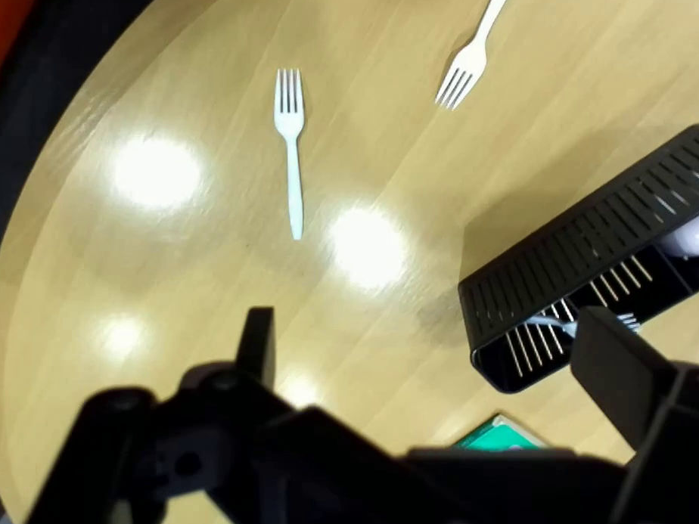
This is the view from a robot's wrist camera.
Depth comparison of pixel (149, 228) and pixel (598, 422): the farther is pixel (598, 422).
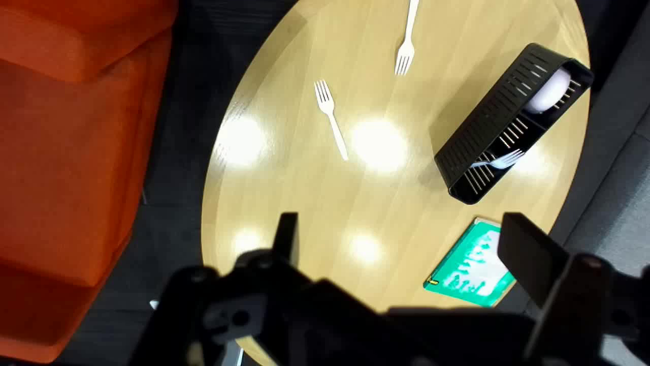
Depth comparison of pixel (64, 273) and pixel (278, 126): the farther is pixel (64, 273).
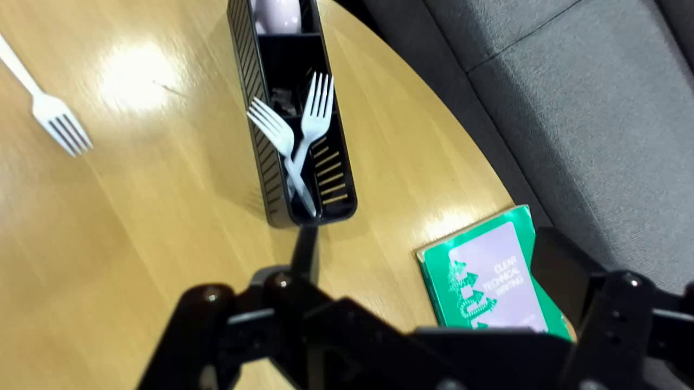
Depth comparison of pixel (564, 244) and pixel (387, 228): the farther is pixel (387, 228).
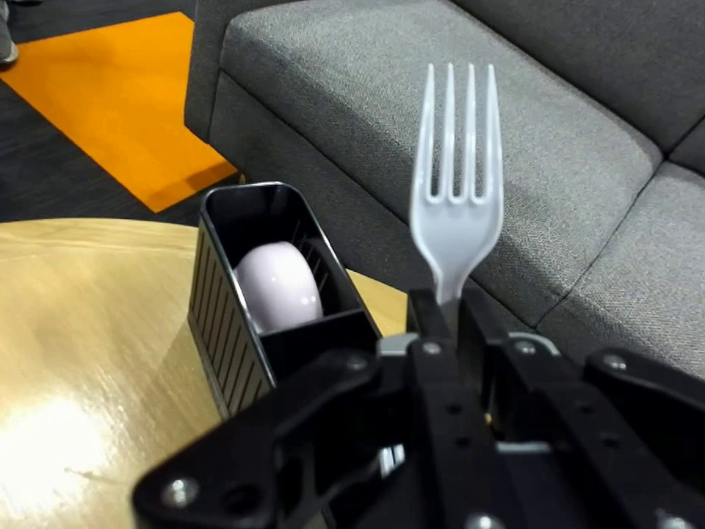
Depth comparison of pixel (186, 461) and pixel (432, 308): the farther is pixel (432, 308).
